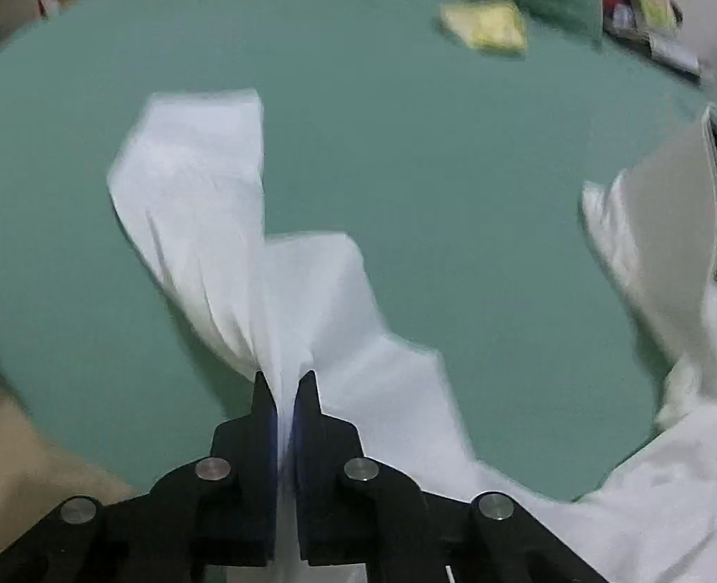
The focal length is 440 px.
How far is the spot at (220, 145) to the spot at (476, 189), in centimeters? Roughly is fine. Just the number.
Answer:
16
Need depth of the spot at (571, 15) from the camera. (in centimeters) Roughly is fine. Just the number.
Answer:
66
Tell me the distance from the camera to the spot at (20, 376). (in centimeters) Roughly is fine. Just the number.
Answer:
13
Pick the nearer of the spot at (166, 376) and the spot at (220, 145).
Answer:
spot at (166, 376)
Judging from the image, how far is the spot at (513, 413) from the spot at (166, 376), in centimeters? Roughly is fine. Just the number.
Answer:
14
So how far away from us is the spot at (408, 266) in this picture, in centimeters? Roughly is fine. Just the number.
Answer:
21
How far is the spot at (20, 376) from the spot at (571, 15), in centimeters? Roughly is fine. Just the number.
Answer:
96
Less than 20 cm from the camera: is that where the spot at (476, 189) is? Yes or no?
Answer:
No.
